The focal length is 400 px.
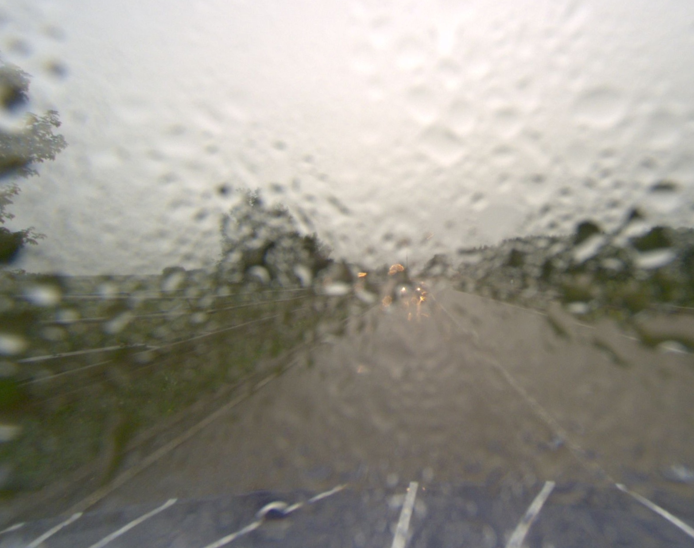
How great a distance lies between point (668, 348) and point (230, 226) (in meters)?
24.0

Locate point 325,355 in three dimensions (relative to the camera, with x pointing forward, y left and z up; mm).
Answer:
(9089, 400, -1804)

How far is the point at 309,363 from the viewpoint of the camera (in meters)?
8.39

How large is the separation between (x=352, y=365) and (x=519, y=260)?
133 ft

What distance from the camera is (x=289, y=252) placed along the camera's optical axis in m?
27.0

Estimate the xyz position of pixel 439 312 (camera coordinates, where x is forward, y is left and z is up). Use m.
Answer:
(18.82, -4.52, -1.83)

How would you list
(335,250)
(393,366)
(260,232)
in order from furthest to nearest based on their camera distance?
(335,250) > (260,232) > (393,366)

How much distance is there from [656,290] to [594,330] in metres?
11.1

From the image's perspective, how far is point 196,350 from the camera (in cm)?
638

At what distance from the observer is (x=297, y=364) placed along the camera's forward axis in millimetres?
8298

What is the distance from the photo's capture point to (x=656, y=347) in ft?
25.5

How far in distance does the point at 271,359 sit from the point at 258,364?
0.56 meters

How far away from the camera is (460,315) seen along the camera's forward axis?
1674cm

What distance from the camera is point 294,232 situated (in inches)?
1105

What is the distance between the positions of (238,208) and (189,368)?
71.0 ft

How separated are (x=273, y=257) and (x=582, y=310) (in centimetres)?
1820

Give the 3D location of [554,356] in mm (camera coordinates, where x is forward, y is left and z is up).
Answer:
(7529, -4204, -1669)

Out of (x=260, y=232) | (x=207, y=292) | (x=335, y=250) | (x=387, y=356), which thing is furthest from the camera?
(x=335, y=250)

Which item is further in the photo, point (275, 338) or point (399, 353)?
point (275, 338)

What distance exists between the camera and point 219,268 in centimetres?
2639

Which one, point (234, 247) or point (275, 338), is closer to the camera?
point (275, 338)

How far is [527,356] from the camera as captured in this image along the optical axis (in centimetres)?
775

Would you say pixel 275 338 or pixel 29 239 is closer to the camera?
pixel 275 338
